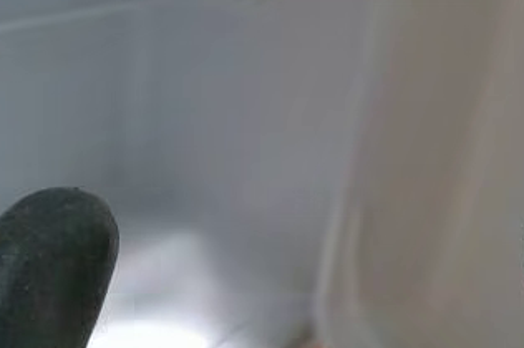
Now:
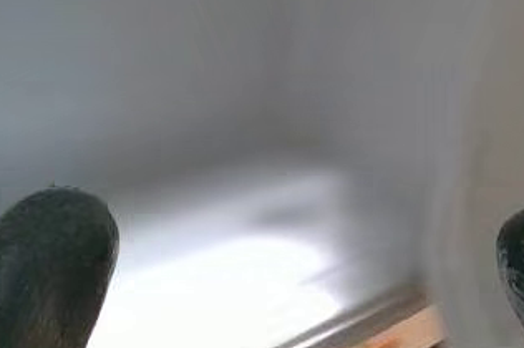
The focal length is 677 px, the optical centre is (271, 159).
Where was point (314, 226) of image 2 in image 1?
[179, 300]
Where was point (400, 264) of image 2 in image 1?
[277, 328]
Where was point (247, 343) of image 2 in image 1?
out of view
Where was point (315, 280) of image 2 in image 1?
out of view
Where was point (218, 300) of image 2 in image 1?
out of view
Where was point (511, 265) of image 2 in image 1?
on the gripper
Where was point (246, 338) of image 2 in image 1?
out of view
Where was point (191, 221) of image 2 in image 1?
hidden
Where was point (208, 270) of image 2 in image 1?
out of view
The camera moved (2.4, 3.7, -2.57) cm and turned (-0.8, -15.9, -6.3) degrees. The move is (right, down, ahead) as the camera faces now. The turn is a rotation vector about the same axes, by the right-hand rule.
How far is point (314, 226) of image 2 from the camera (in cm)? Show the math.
Same point in image 1: (179, 300)
Lens distortion: small
With the camera's turn undone = (179, 300) rotated by (0.8, 15.9, 6.3) degrees = (353, 289)
Shift in y = 289 − 226 = 63 px
Pixels from centre = 289 − 159 = 130 px
Depth = (focal length × move down − pixels from centre × move ahead) / shift = (677 × 3.7 − 130 × (-2.57)) / 63 = (2504.9 − (-334.1)) / 63 = 2839 / 63 = 45.1 cm
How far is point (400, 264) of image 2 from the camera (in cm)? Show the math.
Same point in image 1: (277, 328)
Lens distortion: small
With the camera's turn undone = (277, 328) rotated by (0.8, 15.9, 6.3) degrees = (450, 334)
Shift in y = 334 − 264 = 70 px
Pixels from centre = 334 − 159 = 175 px
Depth = (focal length × move down − pixels from centre × move ahead) / shift = (677 × 3.7 − 175 × (-2.57)) / 70 = (2504.9 − (-449.75)) / 70 = 2954.65 / 70 = 42.2 cm
